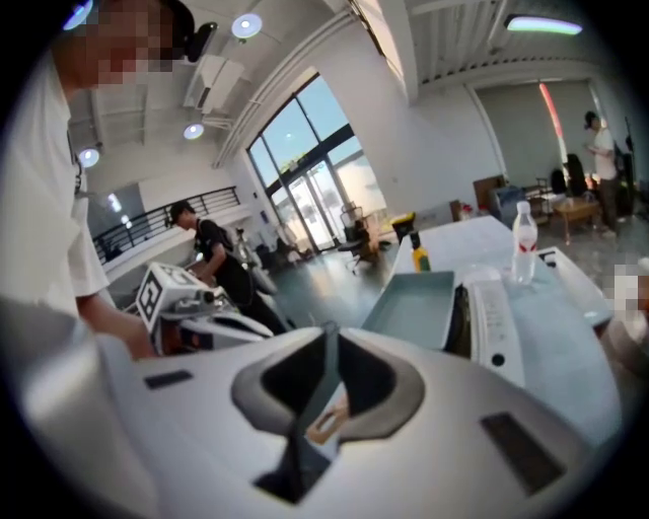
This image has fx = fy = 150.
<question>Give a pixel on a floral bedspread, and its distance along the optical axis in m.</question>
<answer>The camera can't see the floral bedspread from here.</answer>
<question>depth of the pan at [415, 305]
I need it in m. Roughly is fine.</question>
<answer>From where the picture was taken, the pan at [415, 305] is about 0.3 m away.</answer>
